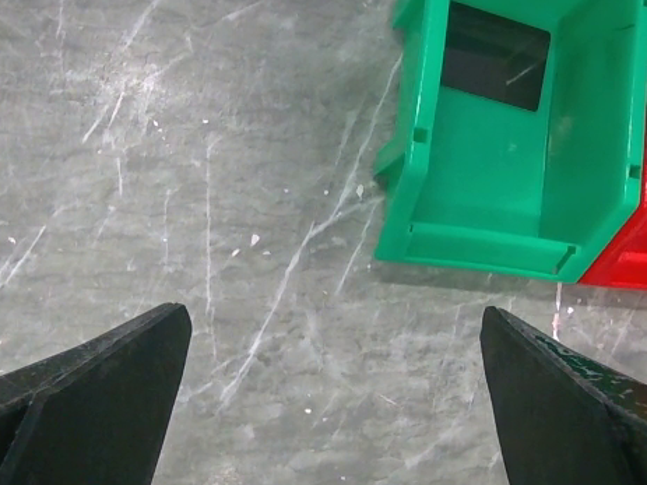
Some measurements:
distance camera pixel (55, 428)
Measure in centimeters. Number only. 8.7
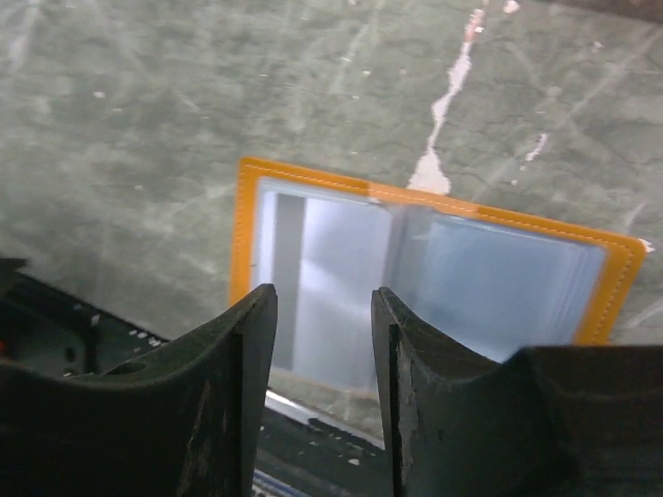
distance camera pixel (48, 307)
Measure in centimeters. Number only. 23.5
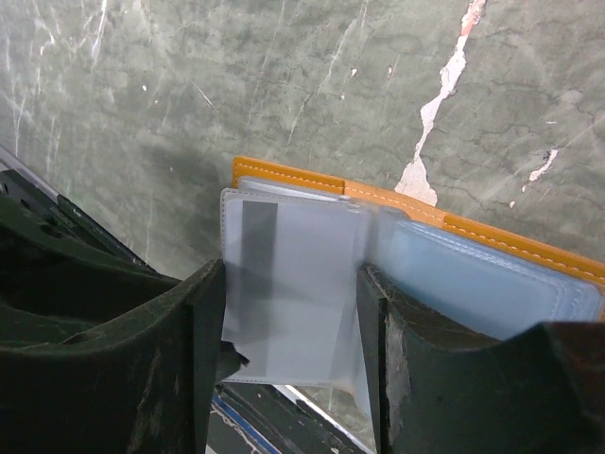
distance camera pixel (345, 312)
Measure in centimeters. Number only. 15.2
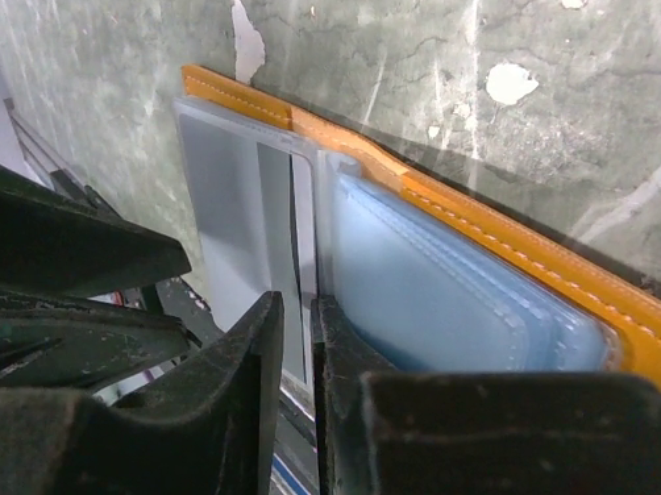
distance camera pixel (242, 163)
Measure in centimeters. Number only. 14.6
